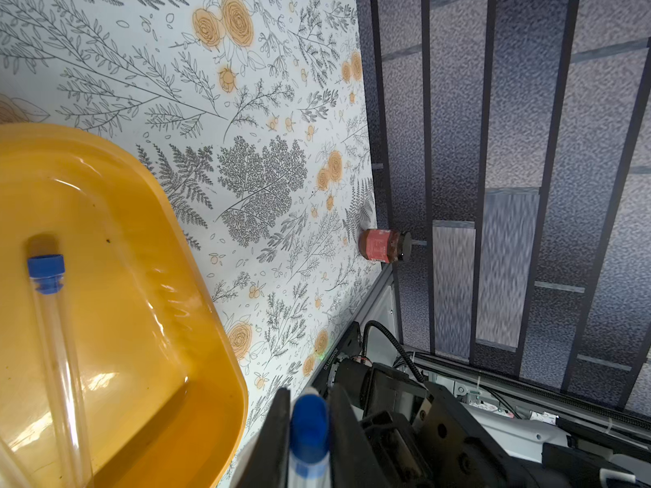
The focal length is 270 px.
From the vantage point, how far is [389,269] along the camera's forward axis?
695mm

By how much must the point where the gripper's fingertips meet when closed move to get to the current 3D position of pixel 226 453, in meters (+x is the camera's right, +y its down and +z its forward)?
(-0.076, 0.113, 0.128)

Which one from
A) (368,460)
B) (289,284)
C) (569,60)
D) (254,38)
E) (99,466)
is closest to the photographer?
(368,460)

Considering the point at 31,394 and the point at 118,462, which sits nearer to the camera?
the point at 31,394

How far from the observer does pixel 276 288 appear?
0.342m

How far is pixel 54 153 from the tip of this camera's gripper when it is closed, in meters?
0.169

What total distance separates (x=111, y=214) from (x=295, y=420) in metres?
0.179

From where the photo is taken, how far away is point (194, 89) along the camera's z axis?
0.228 metres

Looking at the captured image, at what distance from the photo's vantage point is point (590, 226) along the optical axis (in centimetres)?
47.9

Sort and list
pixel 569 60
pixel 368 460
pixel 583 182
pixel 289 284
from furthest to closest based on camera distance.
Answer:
pixel 583 182 > pixel 569 60 > pixel 289 284 > pixel 368 460

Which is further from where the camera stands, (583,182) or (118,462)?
(583,182)

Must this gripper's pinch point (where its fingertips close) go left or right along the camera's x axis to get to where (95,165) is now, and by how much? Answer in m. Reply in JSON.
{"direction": "left", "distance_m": 0.125}

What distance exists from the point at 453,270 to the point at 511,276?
0.104 metres

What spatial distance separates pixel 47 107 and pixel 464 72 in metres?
0.538

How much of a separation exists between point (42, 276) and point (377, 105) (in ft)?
1.833

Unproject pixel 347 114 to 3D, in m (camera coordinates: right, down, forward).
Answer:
(0.034, -0.201, 0.455)

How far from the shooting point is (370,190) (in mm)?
558

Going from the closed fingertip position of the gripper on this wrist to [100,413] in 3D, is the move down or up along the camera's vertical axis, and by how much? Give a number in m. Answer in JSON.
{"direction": "down", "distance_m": 0.064}

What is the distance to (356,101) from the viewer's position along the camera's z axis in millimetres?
475

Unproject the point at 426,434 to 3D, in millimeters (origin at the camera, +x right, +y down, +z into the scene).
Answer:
(60, 107, 171)

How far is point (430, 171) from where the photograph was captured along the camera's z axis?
561 millimetres

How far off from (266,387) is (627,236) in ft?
1.916

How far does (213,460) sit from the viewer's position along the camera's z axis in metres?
0.222

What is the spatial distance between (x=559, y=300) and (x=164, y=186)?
67.7 centimetres

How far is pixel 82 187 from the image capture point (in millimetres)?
165

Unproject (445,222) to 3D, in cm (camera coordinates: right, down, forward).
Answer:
(24.6, -4.2, 59.2)
